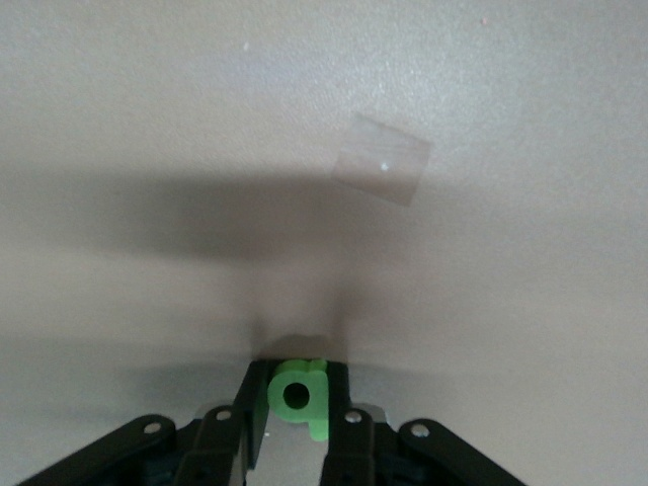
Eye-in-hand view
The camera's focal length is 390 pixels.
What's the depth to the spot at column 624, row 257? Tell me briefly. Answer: About 14.4cm.
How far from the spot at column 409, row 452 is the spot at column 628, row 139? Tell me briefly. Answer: I'd say 12.7cm.
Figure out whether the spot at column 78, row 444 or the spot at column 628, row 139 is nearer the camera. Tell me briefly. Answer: The spot at column 628, row 139 sits closer.
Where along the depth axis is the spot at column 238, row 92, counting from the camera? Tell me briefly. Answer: 13.4cm or so.
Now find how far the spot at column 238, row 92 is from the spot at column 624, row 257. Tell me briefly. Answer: That's roughly 15.2cm.
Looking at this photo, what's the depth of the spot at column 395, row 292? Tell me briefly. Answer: It's about 14.9cm away.
